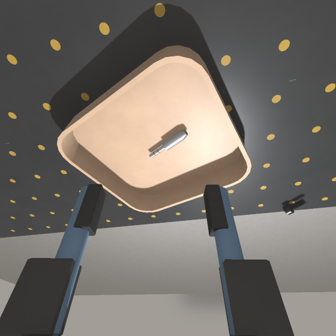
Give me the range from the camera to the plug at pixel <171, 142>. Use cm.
roughly 25 cm
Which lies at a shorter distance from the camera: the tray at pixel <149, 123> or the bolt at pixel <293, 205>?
the tray
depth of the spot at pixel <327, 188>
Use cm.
roughly 33 cm
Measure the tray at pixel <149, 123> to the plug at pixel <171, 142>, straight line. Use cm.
roughly 4 cm
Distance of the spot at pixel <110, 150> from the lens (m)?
roughly 0.28 m
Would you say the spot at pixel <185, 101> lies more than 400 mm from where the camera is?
no
